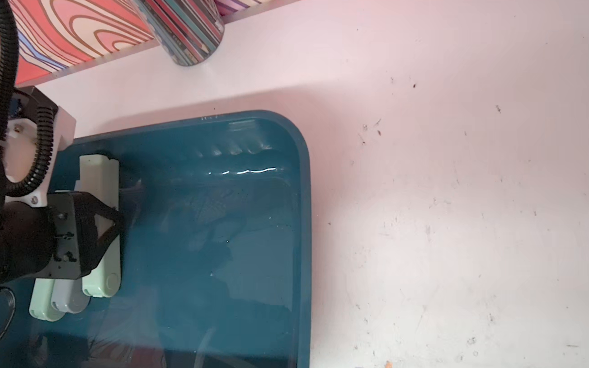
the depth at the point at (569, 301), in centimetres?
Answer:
24 cm.
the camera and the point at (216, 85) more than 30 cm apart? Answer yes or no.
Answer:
Yes.
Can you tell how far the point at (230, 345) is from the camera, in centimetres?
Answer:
27 cm.
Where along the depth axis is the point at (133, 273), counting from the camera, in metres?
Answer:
0.32 m.
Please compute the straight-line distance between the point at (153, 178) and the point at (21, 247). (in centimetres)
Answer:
16 cm.
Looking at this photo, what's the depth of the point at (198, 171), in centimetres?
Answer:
34 cm.
